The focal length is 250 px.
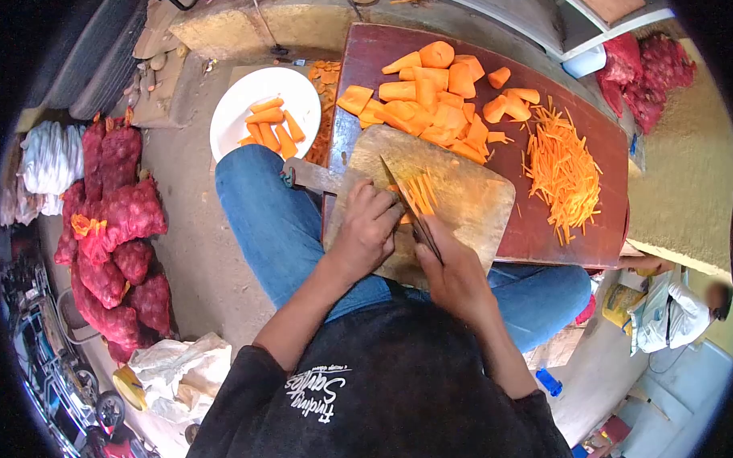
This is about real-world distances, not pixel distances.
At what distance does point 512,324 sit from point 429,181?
328 mm

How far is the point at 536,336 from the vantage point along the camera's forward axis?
1.243ft

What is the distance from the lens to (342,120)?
0.393m

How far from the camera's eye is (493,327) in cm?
27.7

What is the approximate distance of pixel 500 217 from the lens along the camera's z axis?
392 millimetres

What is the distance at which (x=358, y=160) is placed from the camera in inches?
14.73

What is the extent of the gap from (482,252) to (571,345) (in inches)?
52.32

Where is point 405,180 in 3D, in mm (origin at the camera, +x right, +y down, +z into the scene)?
(61, -77, 379)

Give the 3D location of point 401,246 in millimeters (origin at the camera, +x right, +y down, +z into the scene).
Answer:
(57, 28, 397)

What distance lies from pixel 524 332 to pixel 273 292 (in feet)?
1.597

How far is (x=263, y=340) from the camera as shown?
0.322 meters

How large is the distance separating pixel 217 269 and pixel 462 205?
92.2 centimetres

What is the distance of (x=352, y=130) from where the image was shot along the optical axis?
1.293ft

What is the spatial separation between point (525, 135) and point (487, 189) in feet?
0.557

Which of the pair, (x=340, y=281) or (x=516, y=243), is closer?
(x=340, y=281)

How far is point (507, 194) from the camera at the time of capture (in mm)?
385

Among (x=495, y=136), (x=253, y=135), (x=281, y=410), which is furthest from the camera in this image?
(x=253, y=135)

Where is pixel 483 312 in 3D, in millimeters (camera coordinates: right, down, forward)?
(148, 105, 275)

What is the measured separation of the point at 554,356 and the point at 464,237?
128.9 cm

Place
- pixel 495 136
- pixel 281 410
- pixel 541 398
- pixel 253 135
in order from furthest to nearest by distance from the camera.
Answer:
pixel 253 135 → pixel 495 136 → pixel 541 398 → pixel 281 410

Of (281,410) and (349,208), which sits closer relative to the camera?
(281,410)

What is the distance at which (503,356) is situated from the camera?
10.69 inches

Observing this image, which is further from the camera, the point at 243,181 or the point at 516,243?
the point at 516,243
